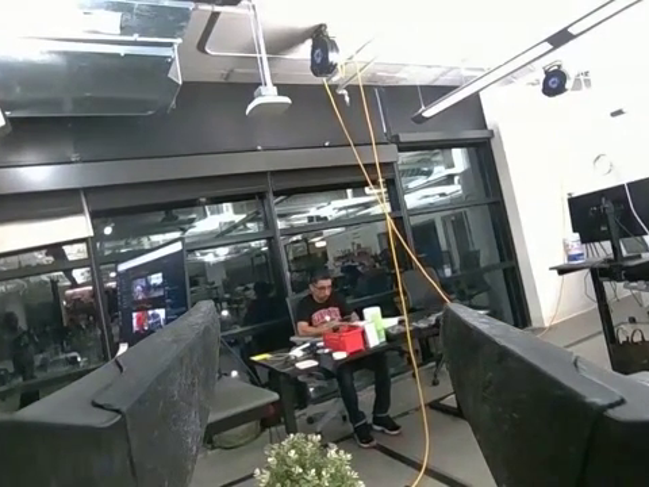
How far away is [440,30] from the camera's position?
12.224 ft

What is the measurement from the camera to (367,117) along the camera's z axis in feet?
14.651

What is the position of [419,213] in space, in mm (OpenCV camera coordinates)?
(1035, -334, 4885)

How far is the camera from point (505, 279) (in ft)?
17.320

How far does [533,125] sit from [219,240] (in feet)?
12.726

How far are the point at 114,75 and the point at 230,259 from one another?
1.725m

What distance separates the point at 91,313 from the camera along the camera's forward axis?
3400 mm

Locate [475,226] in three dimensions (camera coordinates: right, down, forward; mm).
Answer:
(1735, -197, 5191)

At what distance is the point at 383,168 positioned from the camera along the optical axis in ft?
14.915

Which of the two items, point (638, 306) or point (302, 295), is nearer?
point (302, 295)

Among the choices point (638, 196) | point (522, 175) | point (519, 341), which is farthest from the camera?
point (522, 175)

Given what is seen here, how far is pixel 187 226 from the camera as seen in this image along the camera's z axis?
369.6 centimetres

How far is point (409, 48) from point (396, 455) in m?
3.303

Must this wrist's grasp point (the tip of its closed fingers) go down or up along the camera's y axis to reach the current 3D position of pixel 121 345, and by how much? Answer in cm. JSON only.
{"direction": "down", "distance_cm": 36.0}

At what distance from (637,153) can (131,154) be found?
5.403m

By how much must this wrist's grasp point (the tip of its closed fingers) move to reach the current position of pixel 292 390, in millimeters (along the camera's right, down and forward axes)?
(-211, 921, 2689)

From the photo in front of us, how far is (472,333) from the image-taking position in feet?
0.303

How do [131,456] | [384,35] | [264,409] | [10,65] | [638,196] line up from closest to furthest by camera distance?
[131,456]
[264,409]
[10,65]
[638,196]
[384,35]

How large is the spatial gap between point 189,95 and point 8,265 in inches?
77.86

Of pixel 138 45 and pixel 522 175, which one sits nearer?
pixel 138 45

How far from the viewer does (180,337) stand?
8.2 centimetres

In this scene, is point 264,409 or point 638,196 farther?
point 638,196

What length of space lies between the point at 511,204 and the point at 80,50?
4578mm

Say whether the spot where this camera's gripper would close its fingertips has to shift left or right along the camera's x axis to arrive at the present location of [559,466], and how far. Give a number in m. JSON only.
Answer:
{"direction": "right", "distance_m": 0.032}

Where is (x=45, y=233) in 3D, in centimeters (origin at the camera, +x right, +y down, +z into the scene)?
(-212.1, -7.8, 317.8)

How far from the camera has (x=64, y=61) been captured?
244.5cm

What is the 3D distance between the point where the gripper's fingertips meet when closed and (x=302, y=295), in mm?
3695
